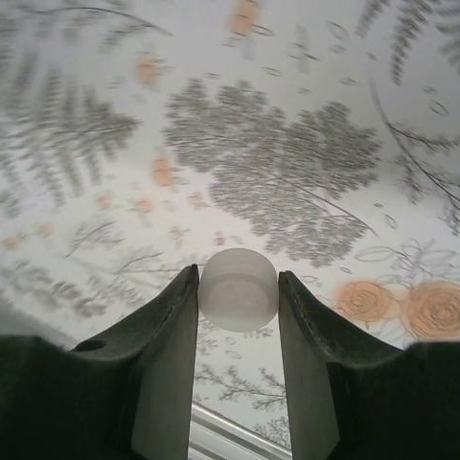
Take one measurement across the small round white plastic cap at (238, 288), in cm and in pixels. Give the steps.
Actual size ≈ 3.2 cm
Edge pixels: (238, 248), (238, 331)
Size in pixels = 331 - 248 = 83 px
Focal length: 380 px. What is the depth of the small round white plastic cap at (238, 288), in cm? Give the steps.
Distance from the camera = focal length · actual size / size in pixels = 380 · 3.2 / 83 = 14.7 cm
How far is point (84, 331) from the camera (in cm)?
29.8
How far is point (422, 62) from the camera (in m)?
0.17
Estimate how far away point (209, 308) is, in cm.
14.2
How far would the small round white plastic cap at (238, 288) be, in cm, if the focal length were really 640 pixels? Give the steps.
Distance from the camera = focal length · actual size / size in pixels = 640 · 3.2 / 83 = 24.7 cm
